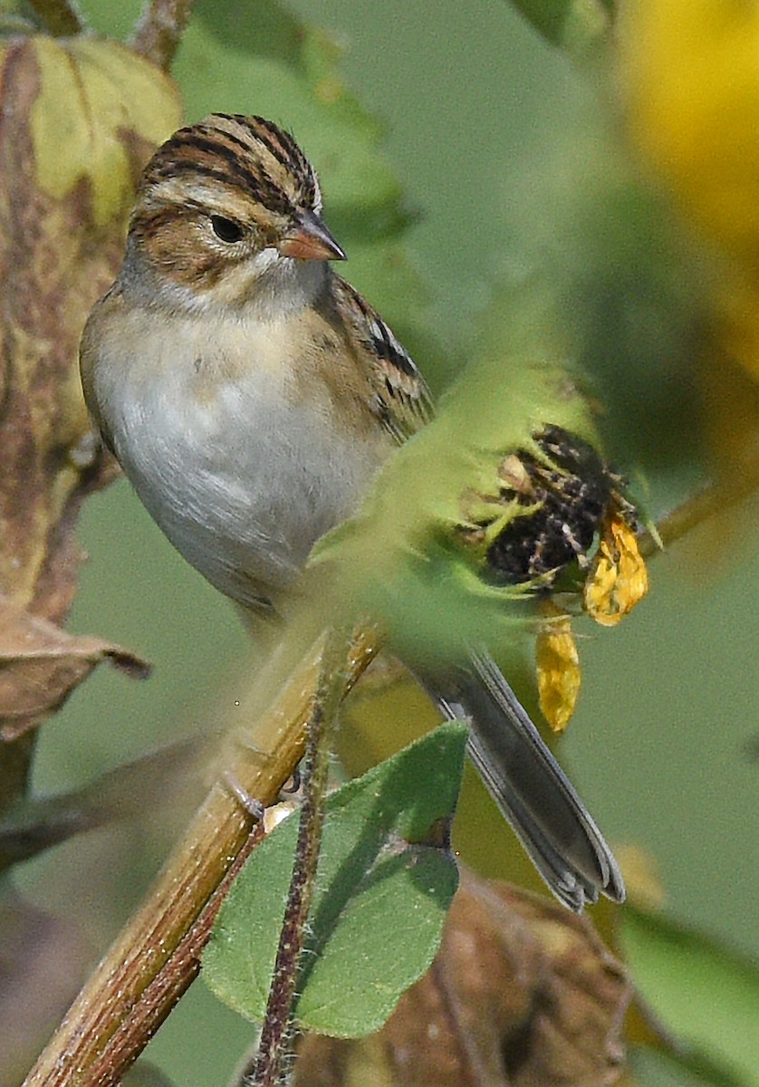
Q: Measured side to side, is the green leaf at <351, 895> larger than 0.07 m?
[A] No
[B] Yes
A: A
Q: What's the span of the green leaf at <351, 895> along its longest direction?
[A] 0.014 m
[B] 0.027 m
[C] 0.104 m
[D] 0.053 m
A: D
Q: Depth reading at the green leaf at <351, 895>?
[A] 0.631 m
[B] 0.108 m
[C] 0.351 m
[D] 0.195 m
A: C
